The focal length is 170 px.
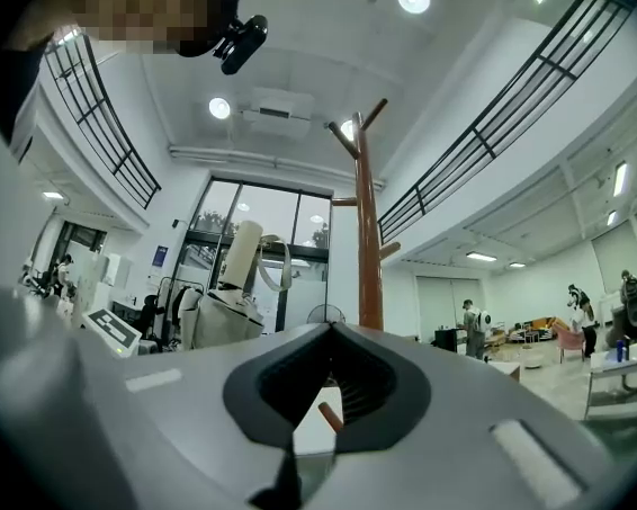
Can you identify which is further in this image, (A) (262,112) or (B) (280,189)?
(B) (280,189)

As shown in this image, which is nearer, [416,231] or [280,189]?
[416,231]

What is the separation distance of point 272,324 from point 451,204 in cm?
364.2

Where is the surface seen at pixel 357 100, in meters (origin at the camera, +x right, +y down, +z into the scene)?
(0.794, -3.392, 2.842)

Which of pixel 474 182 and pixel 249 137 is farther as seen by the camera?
pixel 249 137

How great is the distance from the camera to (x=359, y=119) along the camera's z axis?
0.33 metres

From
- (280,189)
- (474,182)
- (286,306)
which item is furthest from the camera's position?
(280,189)

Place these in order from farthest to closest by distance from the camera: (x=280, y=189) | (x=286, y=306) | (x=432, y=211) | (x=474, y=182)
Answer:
1. (x=280, y=189)
2. (x=286, y=306)
3. (x=432, y=211)
4. (x=474, y=182)

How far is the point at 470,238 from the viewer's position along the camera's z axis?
2.31 m

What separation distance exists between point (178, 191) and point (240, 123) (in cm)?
219.0

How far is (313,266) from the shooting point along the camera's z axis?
12.299 feet

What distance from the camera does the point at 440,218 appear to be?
2.10 metres

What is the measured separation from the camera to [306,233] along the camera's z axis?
3961 mm

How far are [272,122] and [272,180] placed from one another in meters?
1.38

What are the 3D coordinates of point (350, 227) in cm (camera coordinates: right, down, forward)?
(75.6, -63.9, 393.0)

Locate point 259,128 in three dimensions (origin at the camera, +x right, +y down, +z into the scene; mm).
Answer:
(-1375, -2774, 3154)

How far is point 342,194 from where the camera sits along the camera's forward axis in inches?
162.20

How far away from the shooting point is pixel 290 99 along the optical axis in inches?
102.48

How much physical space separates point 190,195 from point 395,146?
4.86 meters

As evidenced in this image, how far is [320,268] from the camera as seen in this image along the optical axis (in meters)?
3.77

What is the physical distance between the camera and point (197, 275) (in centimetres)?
311.5

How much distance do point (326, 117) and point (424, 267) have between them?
14.704ft

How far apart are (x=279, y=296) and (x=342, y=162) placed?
12.278 feet
